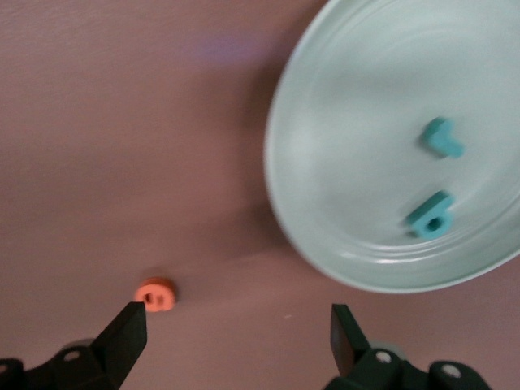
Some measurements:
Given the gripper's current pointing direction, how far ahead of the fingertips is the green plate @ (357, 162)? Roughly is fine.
about 0.04 m
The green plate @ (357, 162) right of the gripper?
yes
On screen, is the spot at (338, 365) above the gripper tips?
no
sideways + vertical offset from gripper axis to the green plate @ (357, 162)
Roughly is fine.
right by 0.07 m; up by 0.08 m
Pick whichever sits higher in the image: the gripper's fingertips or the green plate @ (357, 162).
the green plate @ (357, 162)
